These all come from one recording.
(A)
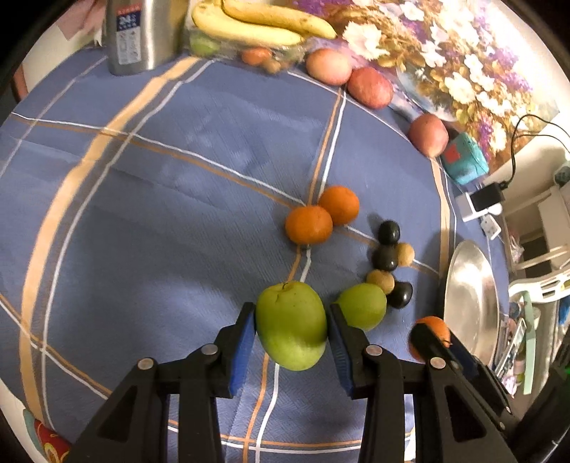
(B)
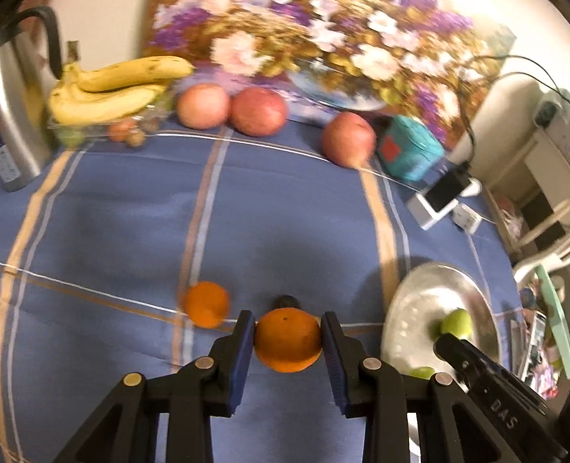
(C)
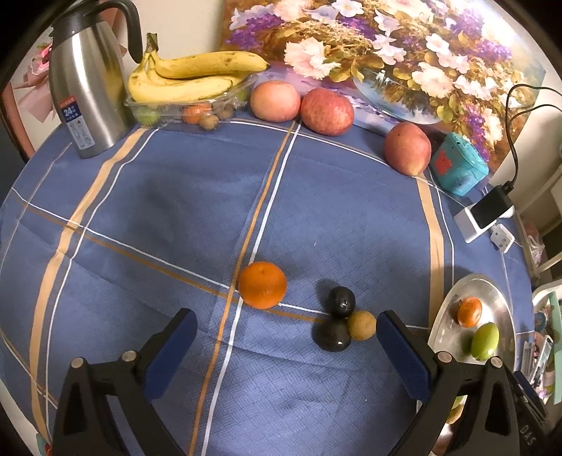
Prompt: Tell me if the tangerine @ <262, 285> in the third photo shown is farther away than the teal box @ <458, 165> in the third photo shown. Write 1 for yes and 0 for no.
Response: 0

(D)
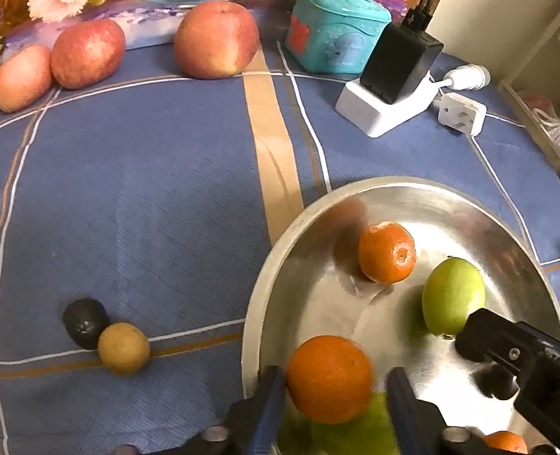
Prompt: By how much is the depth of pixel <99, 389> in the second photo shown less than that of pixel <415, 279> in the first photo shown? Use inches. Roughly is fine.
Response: 4 inches

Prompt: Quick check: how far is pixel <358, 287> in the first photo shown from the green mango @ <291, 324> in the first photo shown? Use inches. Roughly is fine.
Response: 3 inches

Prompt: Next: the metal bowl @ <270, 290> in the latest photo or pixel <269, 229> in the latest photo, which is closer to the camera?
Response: the metal bowl @ <270, 290> in the latest photo

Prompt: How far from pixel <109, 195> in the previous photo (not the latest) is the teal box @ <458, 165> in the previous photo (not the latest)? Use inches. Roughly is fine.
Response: 19 inches

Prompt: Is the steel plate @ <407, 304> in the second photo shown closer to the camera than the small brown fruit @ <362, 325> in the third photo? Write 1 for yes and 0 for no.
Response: 0

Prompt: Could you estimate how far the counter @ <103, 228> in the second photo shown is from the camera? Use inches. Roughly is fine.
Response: 8 inches

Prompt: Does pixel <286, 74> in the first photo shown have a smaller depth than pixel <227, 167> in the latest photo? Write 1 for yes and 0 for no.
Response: 0

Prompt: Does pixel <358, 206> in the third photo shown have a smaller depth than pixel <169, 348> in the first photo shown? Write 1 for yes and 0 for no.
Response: 0

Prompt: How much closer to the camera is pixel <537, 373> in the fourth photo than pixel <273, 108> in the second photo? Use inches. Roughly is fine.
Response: 9 inches

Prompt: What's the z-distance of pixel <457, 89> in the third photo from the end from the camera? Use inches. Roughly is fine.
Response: 12 inches

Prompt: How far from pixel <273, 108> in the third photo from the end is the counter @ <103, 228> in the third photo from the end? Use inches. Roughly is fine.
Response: 10 inches

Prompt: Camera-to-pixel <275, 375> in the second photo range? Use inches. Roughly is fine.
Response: 7 inches

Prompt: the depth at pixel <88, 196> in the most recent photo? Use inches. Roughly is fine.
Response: 7 inches

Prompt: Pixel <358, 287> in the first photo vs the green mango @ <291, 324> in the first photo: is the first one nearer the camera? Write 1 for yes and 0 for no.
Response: 0

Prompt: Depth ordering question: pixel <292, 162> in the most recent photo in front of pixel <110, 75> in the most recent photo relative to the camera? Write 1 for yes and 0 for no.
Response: 1

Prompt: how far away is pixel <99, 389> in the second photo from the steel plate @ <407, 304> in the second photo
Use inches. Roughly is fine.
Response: 13 inches

